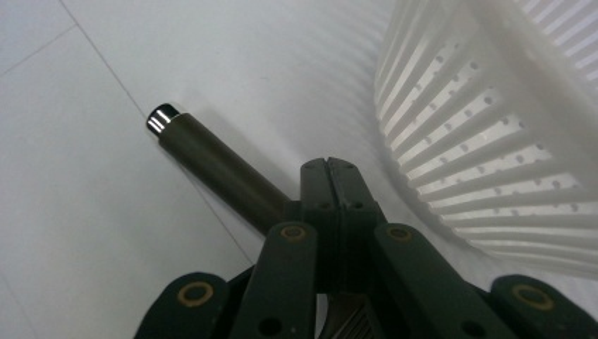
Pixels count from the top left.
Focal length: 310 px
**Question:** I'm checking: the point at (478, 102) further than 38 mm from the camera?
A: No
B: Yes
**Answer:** B

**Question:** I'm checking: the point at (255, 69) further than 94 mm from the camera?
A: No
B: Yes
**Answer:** B

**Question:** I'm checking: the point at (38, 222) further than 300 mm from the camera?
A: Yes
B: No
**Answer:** B

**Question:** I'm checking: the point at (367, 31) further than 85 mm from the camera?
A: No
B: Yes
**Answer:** B

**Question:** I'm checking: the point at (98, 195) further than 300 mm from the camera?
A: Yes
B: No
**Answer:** B

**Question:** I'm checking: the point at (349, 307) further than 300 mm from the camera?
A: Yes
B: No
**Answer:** B

